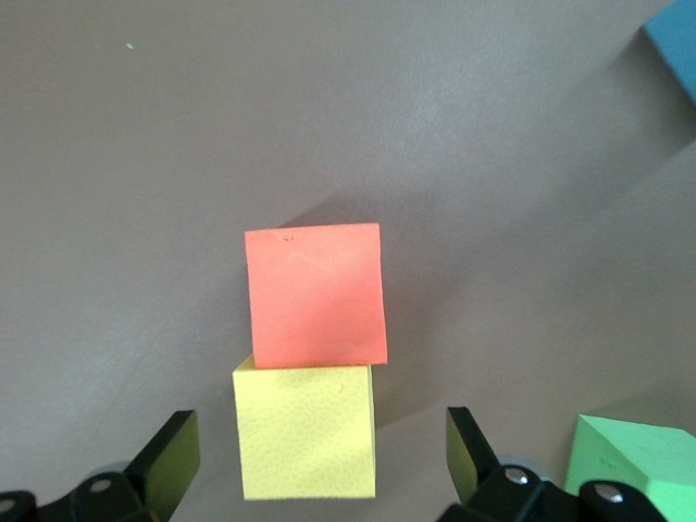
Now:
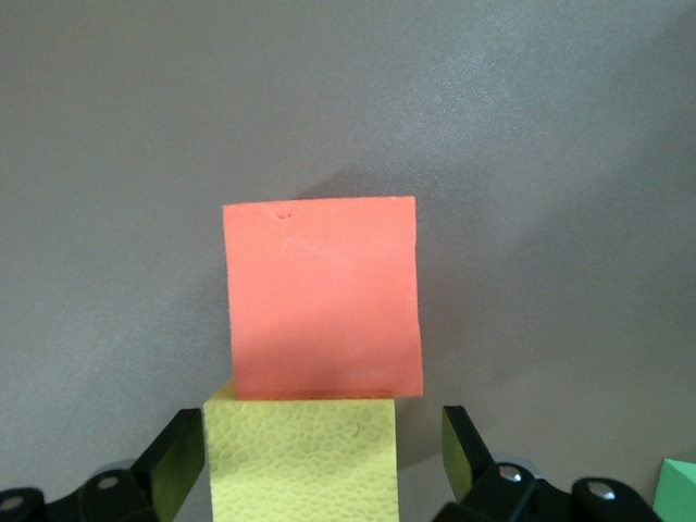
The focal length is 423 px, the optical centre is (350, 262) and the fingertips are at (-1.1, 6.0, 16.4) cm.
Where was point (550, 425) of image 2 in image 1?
[493, 391]
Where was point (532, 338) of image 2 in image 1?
[477, 323]
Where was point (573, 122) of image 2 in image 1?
[506, 159]
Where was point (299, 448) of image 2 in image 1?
[300, 401]
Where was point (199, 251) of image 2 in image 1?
[220, 261]
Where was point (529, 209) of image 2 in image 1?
[473, 226]
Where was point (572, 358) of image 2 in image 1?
[509, 338]
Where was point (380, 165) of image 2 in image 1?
[359, 193]
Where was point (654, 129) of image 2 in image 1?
[566, 165]
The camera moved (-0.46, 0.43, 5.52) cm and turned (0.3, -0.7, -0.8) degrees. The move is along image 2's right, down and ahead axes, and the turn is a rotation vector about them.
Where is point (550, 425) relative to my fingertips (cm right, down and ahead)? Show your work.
In image 1: (493, 391)
Lens distortion: small
Corrected for the turn = (493, 391) rotated by (-0.3, 0.7, 0.8) degrees = (497, 396)
Parallax in x = 497 - 550 = -53 px
Pixels from centre = 497 - 350 = 147 px
Depth = (focal length · move right - pixels from centre · move ahead) / parallax = (423 · (-0.46) - 147 · 5.52) / (-53) = (-194.58 - 811.44) / (-53) = -1006.02 / (-53) = 19.0 cm
Right of the camera ≈ 9.2 cm
Down from the camera ≈ 7.5 cm
Offset = (right, down, depth) - fingertips = (9.2, 7.5, 19.0) - (-1.1, 6.0, 16.4) = (10.3, 1.5, 2.6) cm
Between the fingers? no
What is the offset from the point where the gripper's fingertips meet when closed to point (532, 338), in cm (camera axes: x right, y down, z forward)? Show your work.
In image 1: (477, 323)
Lens distortion: small
Corrected for the turn = (477, 323) rotated by (-0.3, 0.7, 0.8) degrees = (482, 327)
Parallax in x = 482 - 532 = -50 px
Pixels from centre = 482 - 350 = 132 px
Depth = (focal length · move right - pixels from centre · move ahead) / parallax = (423 · (-0.46) - 132 · 5.52) / (-50) = (-194.58 - 728.64) / (-50) = -923.22 / (-50) = 18.5 cm
Right of the camera = (x - centre x) · depth / focal length = (532 - 350) · 18.5 / 423 = 8.0 cm
Down from the camera = (y - centre y) · depth / focal length = (338 - 262) · 18.5 / 423 = 3.3 cm
Offset = (right, down, depth) - fingertips = (8.0, 3.3, 18.5) - (-1.1, 6.0, 16.4) = (9.1, -2.7, 2.1) cm
Between the fingers? no
